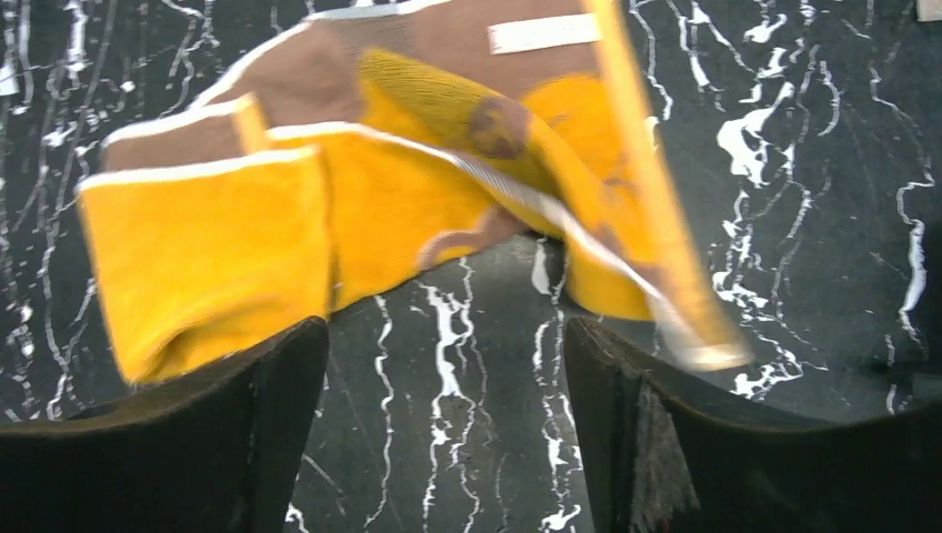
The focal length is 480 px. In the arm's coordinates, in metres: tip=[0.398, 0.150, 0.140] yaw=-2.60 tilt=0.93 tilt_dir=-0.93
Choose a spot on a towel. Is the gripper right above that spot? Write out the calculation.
Towel: pixel (423, 128)
Spot straight below the gripper: (478, 310)
Error right in the picture ≈ -0.029 m
Error up in the picture ≈ 0.101 m
Picture right, in the arm's axes = (cos(yaw), sin(yaw)) = (cos(-2.60), sin(-2.60)) = (-0.857, -0.516)
Picture up, in the arm's axes = (-sin(yaw), cos(yaw)) = (0.516, -0.857)
Move = error right × picture right + error up × picture up = -0.029 × (-0.857, -0.516) + 0.101 × (0.516, -0.857) = (0.077, -0.072) m
Target = tip + move = (0.398, 0.150) + (0.077, -0.072) = (0.475, 0.078) m
Length of the move = √(0.077² + (-0.072)²) = 0.105 m
Lined up (within 0.02 m)? 0.105 ≥ 0.02, so no
